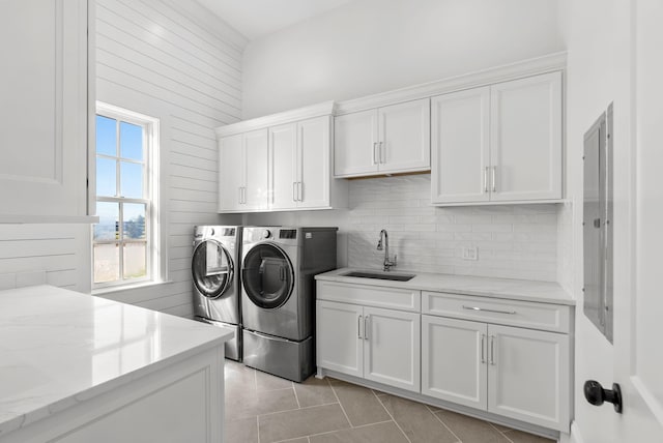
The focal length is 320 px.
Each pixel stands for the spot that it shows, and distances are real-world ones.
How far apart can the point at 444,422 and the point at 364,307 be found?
917 millimetres

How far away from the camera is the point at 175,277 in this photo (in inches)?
129

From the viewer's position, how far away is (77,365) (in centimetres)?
91

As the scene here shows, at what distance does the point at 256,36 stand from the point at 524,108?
10.4 ft

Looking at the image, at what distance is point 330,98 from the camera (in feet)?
11.1

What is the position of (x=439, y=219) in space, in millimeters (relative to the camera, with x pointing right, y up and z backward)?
(949, 14, -2832)

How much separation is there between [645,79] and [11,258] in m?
3.07

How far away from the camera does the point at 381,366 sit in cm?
247

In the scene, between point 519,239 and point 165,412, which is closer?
point 165,412

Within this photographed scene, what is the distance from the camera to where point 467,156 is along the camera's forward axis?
7.80 ft

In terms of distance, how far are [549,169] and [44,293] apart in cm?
319

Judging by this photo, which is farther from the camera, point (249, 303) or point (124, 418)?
point (249, 303)

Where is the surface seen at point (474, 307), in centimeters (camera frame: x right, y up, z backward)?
(95, -57, -213)

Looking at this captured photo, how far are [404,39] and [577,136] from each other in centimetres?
192

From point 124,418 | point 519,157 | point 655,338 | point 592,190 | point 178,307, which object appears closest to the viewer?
point 655,338

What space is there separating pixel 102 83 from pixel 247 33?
184cm

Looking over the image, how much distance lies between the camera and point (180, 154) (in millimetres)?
3320

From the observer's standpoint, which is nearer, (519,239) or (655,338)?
(655,338)

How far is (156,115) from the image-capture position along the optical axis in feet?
10.1

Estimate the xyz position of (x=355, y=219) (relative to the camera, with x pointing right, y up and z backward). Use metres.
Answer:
(0.24, 0.02, -3.21)

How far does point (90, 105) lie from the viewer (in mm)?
931

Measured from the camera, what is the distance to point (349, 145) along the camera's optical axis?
9.42ft

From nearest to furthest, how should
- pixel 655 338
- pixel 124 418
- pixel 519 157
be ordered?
pixel 655 338 < pixel 124 418 < pixel 519 157
